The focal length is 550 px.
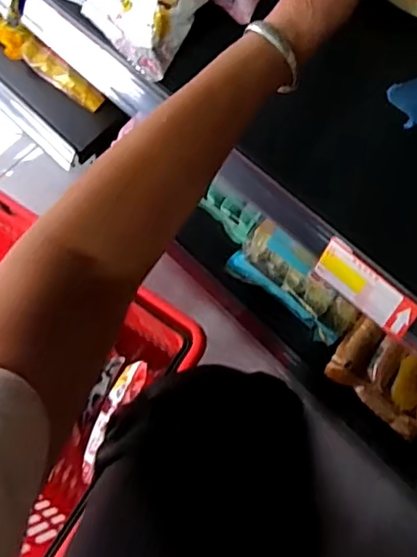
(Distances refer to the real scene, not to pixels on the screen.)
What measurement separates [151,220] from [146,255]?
0.024 metres

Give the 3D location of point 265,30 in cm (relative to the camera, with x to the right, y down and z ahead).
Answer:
(4.4, -19.4, 39.8)

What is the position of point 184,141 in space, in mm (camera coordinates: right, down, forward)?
(-16, -95, 373)

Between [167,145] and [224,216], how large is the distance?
439 mm

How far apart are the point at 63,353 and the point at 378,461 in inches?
23.38

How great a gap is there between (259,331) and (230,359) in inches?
2.43

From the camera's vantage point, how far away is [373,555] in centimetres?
78.7

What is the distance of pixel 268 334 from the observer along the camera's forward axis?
87.0cm

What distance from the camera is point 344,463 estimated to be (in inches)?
31.93

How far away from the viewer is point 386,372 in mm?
700

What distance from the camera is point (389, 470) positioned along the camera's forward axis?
2.577ft

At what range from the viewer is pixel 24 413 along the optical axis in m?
0.270

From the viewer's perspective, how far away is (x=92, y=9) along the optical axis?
1.890 ft

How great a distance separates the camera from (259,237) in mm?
780

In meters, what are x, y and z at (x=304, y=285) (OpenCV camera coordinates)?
(0.131, 0.005, 0.748)

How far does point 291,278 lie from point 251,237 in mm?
84

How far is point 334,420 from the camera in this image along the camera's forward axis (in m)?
0.817

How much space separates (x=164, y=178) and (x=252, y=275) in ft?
1.378
